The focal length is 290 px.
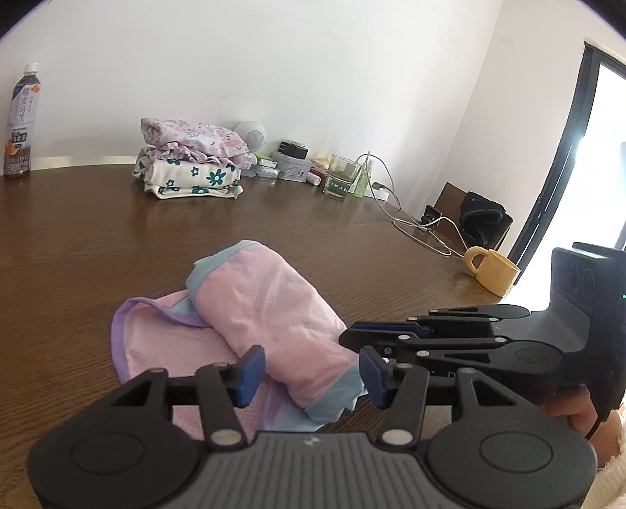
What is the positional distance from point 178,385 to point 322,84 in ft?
2.86

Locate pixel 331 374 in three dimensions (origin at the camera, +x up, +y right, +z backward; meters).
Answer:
(-0.056, 0.011, -0.173)

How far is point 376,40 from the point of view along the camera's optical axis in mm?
691

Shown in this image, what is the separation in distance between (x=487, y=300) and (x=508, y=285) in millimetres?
114

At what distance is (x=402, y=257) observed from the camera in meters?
0.53

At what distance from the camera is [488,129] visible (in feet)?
4.05

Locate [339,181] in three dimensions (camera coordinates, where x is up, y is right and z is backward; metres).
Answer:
(0.272, 0.070, -0.739)

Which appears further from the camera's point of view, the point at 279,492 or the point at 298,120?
the point at 298,120

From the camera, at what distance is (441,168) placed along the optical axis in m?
1.47

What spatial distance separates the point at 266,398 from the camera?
177 millimetres

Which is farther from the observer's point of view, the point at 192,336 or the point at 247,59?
the point at 247,59

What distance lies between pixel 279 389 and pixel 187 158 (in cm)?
38.8

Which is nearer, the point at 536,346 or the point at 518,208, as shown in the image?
the point at 536,346

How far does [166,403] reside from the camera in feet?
0.25

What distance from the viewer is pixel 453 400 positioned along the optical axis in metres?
0.09

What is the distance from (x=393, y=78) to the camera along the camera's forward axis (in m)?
0.84

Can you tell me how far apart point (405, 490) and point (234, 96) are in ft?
2.46

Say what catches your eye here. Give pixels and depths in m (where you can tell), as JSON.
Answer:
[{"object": "pink mesh garment", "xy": [258, 313]}, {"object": "brown table", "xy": [78, 243], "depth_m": 0.233}, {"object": "yellow mug", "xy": [493, 274], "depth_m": 0.578}, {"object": "tea bottle", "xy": [22, 125]}]
